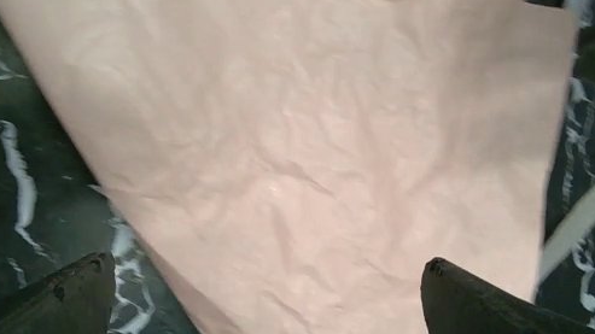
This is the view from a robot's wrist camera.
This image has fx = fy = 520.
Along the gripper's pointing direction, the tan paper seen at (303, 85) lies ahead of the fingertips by 120 mm.
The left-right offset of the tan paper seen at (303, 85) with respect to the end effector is 16 mm to the right.
